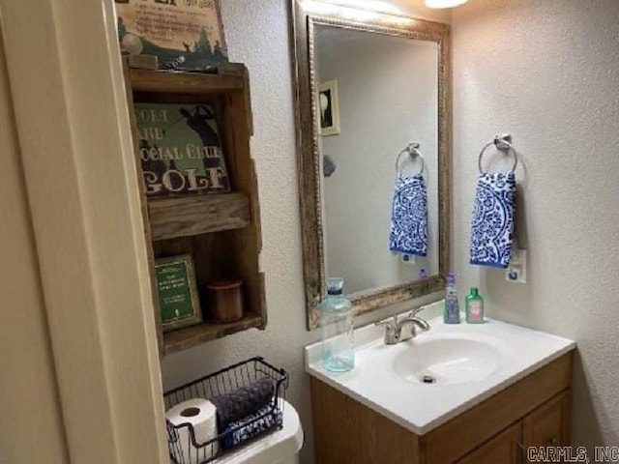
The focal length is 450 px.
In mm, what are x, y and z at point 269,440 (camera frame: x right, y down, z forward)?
(-97, 502, 1087)

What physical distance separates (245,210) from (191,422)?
495mm

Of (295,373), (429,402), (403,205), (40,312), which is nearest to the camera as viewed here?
(40,312)

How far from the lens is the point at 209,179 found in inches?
43.3

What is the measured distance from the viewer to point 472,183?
1.75 m

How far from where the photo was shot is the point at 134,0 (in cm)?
96

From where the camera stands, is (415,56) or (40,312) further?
(415,56)

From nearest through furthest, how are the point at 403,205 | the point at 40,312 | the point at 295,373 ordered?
the point at 40,312, the point at 295,373, the point at 403,205

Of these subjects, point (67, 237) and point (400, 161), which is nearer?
point (67, 237)

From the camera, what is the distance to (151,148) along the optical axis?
3.41ft

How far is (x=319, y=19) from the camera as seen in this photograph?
4.54 ft

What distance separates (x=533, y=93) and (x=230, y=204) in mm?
1123

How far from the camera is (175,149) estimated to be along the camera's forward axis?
3.52 feet

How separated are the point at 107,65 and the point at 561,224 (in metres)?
1.56

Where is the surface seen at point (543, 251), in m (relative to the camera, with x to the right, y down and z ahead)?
(0.82, 0.07, 1.59)

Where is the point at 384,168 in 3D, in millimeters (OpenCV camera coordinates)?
(278, -235, 1671)

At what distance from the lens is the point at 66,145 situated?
310 millimetres

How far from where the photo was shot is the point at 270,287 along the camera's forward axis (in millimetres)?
1368

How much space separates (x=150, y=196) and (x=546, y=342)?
1.37 metres

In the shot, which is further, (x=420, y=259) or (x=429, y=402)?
(x=420, y=259)

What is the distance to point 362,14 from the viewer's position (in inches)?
58.8

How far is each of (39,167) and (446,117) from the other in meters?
1.68

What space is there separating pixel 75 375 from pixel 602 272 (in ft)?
5.18
